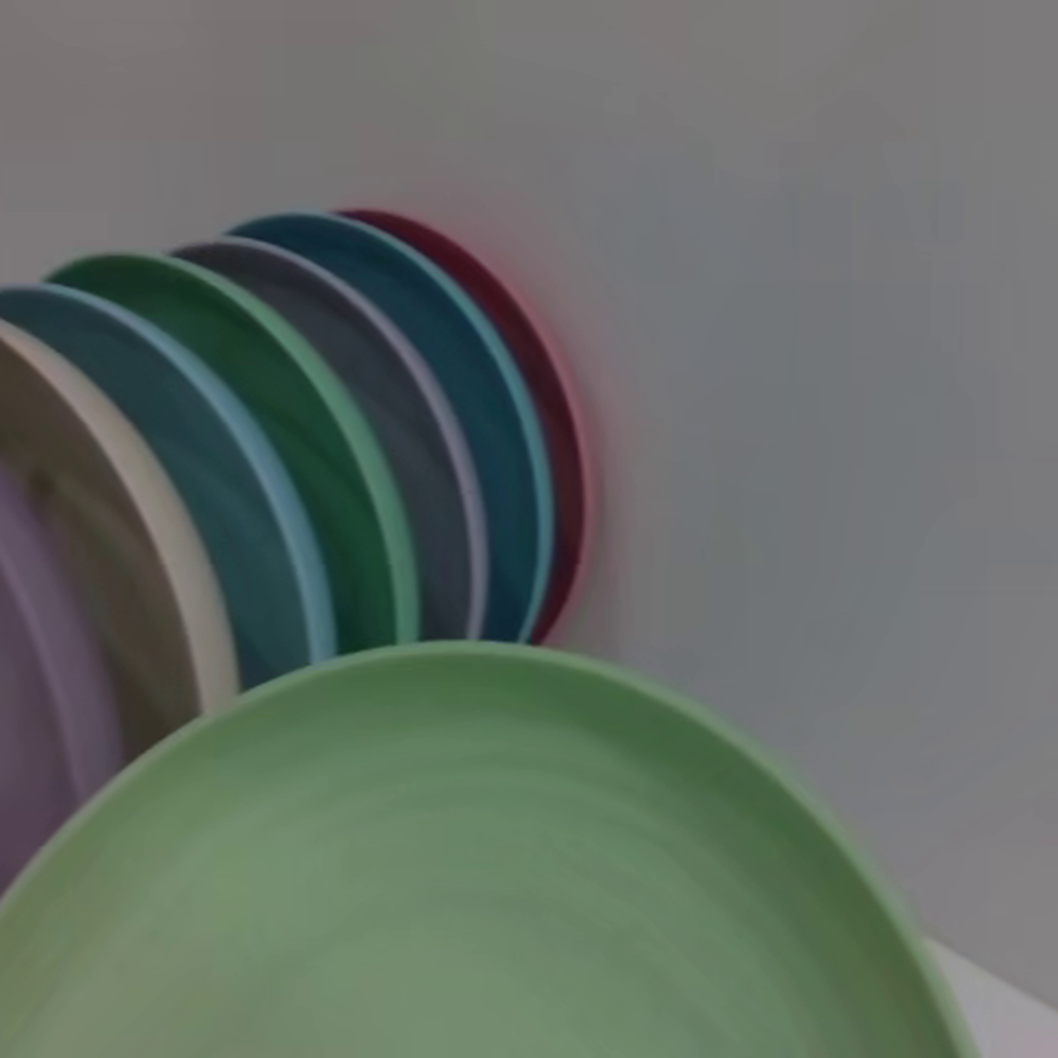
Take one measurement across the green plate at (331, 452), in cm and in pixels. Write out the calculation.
True span ≈ 13.4 cm
Opposite edges: (136, 257), (418, 615)
Apparent span = √((418 - 136)² + (615 - 257)²) = 456 px
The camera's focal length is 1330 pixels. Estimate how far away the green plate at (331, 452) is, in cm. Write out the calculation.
Depth = focal length · true span / apparent span = 1330 · 13.4 / 456 = 39.1 cm
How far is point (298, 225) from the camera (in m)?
0.454
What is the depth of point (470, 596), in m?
0.421
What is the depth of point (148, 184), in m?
0.569
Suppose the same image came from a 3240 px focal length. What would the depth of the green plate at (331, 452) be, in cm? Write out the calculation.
Depth = focal length · true span / apparent span = 3240 · 13.4 / 456 = 95.2 cm
